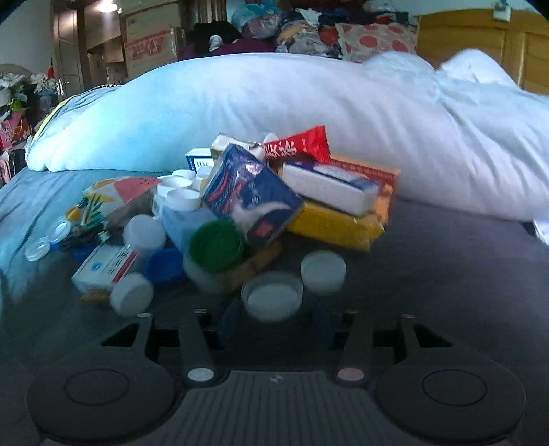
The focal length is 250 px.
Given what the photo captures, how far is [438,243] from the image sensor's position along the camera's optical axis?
0.177m

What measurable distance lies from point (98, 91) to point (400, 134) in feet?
3.370

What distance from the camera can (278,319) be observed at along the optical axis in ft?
0.412

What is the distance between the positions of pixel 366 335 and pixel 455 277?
0.123 m

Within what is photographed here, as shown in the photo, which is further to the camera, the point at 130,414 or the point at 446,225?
the point at 446,225

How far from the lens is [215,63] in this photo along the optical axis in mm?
297

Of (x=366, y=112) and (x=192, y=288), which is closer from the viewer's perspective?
(x=192, y=288)

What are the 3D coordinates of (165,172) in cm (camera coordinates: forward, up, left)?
(35.2, 9.7, 17.3)

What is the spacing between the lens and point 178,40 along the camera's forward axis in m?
1.236

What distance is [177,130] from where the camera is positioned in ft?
1.030

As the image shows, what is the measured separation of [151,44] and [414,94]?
182.2cm

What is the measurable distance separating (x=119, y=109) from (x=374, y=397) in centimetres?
51.1

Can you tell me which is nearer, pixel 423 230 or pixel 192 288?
pixel 192 288

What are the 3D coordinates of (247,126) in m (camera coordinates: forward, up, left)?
(0.275, 0.126, 0.037)

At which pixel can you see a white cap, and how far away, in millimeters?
(272, 297), 129 millimeters

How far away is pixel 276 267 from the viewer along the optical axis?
6.71 inches

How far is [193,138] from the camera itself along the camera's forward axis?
307mm

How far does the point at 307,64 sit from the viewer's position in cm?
26.5

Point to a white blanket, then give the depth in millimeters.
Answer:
[377, 113], 224 millimeters
